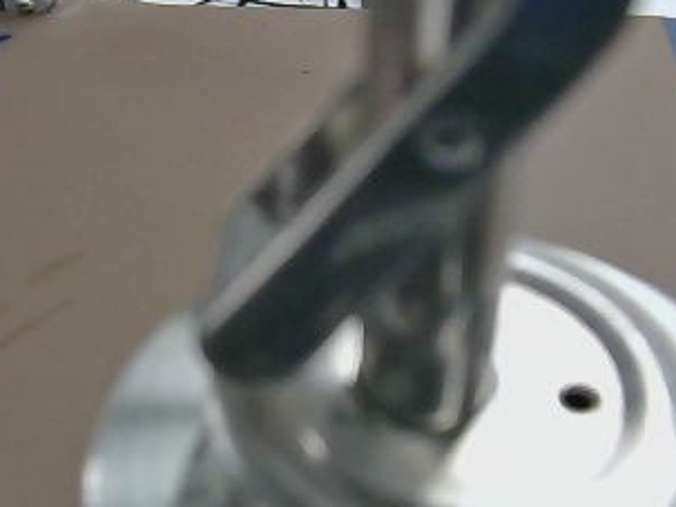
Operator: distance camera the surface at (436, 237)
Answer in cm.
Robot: 12.1 cm.
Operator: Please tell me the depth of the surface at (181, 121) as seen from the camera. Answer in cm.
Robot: 53.7 cm.
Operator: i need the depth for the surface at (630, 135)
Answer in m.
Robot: 0.537 m.
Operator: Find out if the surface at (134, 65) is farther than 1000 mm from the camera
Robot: No.
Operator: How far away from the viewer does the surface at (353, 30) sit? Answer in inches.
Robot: 24.4 in.
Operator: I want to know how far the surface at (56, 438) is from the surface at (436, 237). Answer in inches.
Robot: 11.1 in.
